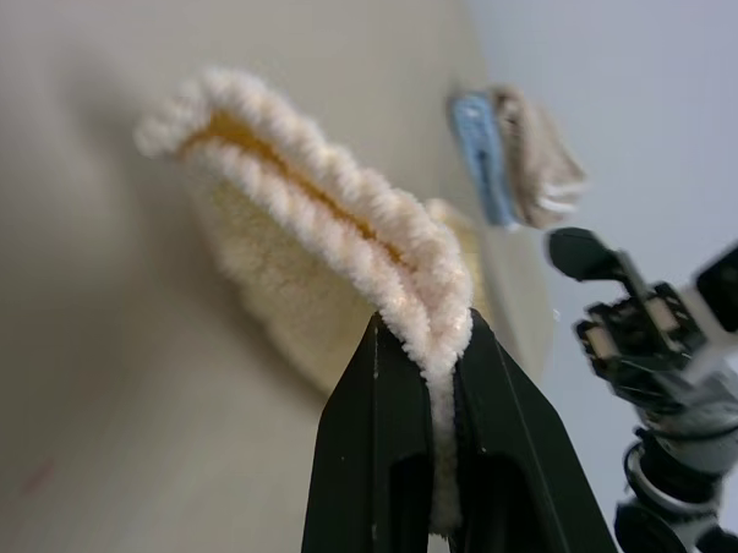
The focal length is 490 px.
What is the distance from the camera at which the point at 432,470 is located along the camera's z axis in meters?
0.061

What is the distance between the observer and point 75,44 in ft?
0.486

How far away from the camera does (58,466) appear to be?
119 mm

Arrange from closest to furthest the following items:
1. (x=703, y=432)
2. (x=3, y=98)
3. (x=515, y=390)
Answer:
1. (x=515, y=390)
2. (x=3, y=98)
3. (x=703, y=432)

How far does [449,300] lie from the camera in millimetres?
71

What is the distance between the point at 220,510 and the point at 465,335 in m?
0.126

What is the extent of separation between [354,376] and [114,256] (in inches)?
4.23

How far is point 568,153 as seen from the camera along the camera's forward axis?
1.878 ft

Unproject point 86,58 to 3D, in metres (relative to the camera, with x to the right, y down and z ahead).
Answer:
(-0.089, -0.069, 0.150)

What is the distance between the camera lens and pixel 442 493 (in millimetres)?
66

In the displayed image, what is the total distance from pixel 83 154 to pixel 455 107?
0.435 meters

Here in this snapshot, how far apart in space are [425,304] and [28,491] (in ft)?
0.353

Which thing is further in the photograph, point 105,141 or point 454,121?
point 454,121

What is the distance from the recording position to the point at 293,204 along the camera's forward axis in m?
0.078

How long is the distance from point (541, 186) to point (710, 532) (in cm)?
33.0

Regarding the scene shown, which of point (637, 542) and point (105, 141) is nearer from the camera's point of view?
point (105, 141)

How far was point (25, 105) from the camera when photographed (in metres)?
0.131

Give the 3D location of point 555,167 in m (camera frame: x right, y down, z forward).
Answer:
(0.202, -0.119, 0.529)

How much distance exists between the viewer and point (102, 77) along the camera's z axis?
0.154 metres

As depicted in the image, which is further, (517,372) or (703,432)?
(703,432)

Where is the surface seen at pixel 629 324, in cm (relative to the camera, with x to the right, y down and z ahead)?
(15.3, 2.9, 28.5)

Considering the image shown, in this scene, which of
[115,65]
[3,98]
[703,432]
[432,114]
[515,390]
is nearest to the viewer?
[515,390]
